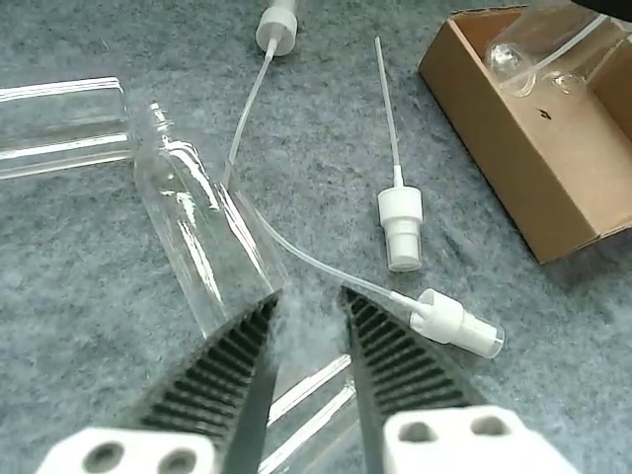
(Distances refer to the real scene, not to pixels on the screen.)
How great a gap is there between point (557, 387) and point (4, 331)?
10.12 inches

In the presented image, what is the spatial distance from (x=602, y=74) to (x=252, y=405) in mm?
368

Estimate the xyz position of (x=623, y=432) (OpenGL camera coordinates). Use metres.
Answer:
(0.161, -0.102, -0.232)

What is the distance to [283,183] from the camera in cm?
23.7

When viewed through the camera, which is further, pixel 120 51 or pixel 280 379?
pixel 120 51

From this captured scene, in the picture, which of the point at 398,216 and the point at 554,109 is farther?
the point at 554,109

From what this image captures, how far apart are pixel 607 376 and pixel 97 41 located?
331 mm

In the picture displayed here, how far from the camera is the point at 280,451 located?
18.5 cm

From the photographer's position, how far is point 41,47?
231 mm

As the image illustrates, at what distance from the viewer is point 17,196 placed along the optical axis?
197mm

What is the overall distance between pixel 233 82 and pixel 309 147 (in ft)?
0.190

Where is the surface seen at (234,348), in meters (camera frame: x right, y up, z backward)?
(-0.019, -0.026, -0.106)

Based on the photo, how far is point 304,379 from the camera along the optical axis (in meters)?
0.199

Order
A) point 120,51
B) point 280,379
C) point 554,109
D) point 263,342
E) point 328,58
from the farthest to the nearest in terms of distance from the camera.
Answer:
point 554,109 > point 328,58 > point 120,51 > point 280,379 > point 263,342

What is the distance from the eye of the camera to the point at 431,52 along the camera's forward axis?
28.9cm

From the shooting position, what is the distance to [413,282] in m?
0.234

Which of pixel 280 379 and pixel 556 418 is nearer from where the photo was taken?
pixel 280 379

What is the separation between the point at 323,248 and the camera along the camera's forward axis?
0.228 meters

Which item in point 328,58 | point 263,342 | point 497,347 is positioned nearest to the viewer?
point 263,342

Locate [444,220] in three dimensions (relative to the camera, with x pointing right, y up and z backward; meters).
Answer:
(0.074, 0.009, -0.256)

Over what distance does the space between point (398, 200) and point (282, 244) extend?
6.4cm

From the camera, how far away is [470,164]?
0.918 ft

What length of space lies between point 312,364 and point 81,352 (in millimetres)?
96
